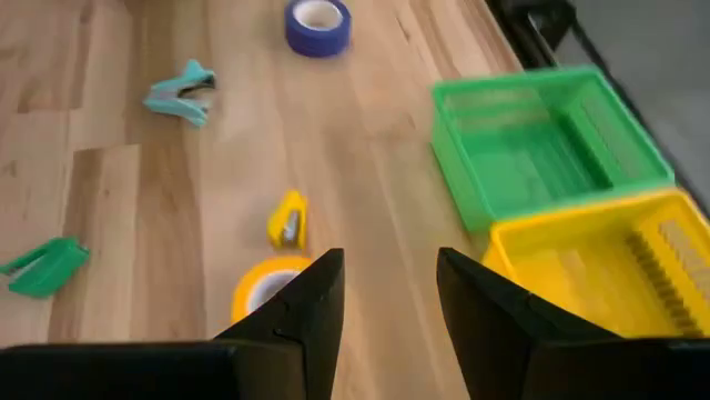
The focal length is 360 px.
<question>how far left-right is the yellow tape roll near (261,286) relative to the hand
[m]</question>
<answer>left: 0.07 m</answer>
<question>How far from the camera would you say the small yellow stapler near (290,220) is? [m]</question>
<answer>0.25 m</answer>
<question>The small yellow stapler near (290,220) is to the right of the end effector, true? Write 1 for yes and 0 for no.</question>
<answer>0</answer>
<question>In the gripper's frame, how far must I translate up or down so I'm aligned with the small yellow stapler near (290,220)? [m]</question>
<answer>down: 0.04 m</answer>
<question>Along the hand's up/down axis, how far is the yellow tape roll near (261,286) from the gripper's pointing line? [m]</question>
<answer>down: 0.07 m</answer>
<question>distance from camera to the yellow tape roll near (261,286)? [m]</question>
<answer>0.21 m</answer>
